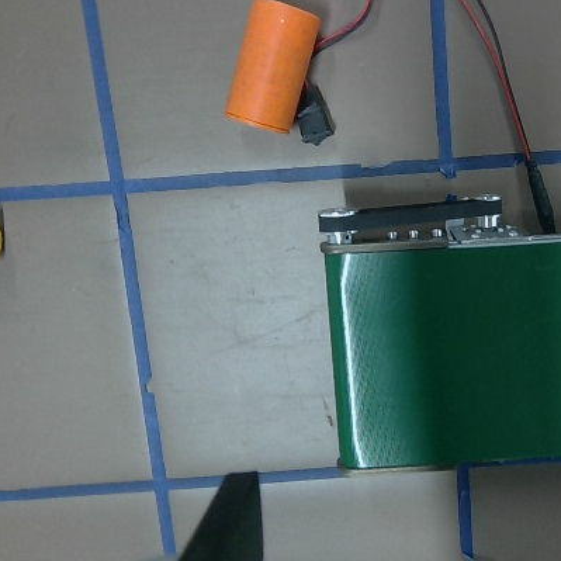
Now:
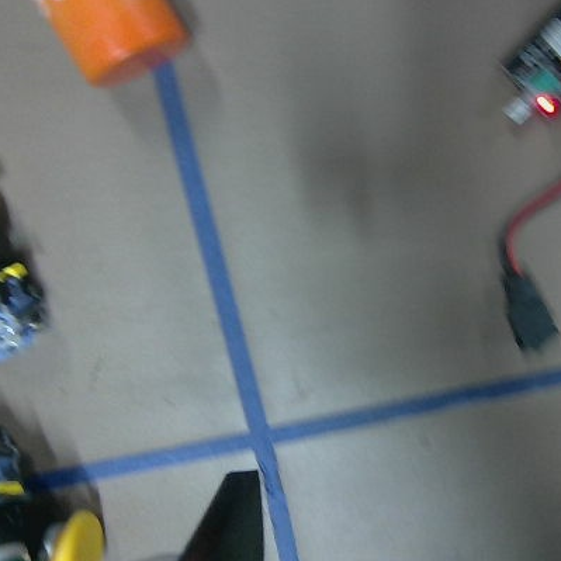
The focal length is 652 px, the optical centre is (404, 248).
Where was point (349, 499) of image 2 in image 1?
[178, 245]
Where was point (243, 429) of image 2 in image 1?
[107, 180]
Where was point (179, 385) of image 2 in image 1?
[65, 141]
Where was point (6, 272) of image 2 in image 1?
out of view
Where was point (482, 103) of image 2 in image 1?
out of view
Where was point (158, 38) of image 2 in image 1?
out of view
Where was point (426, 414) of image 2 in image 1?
[238, 188]
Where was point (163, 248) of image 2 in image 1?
[64, 40]
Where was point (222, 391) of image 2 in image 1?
[95, 150]
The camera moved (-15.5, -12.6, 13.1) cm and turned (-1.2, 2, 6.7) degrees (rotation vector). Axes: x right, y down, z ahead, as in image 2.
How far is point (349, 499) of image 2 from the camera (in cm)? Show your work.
Same point in image 1: (178, 245)
Lens distortion: small
Without the rotation = (178, 245) rotated by (1.2, -2, -6.7) degrees = (153, 259)
Parallax in y = 259 - 499 = -240 px
Pixels from centre = 259 - 248 = 11 px
Depth = (focal length · move down - pixels from centre · move ahead) / parallax = (652 · (-12.6) - 11 · 13.1) / (-240) = (-8215.2 - 144.1) / (-240) = -8359.3 / (-240) = 34.8 cm
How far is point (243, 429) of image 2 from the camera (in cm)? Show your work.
Same point in image 1: (107, 180)
Lens distortion: small
Without the rotation = (107, 180) rotated by (1.2, -2, -6.7) degrees = (72, 202)
Parallax in y = 202 - 429 = -227 px
Pixels from centre = 202 - 248 = -46 px
Depth = (focal length · move down - pixels from centre · move ahead) / parallax = (652 · (-12.6) - (-46) · 13.1) / (-227) = (-8215.2 - (-602.6)) / (-227) = -7612.6 / (-227) = 33.5 cm
